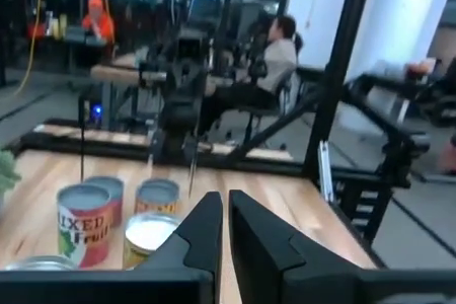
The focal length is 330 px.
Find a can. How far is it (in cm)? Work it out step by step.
Pixel: (83, 199)
Edges: (58, 225), (110, 224)
Size in pixels = √((110 - 58)² + (225 - 224)²) = 52 px
Physical size ≈ 6.0 cm
Depth = focal length · physical size / size in pixels = 330 · 6.0 / 52 = 38.1 cm
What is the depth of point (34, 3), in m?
3.929
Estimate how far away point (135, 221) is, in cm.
34.5
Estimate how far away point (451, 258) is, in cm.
222.1
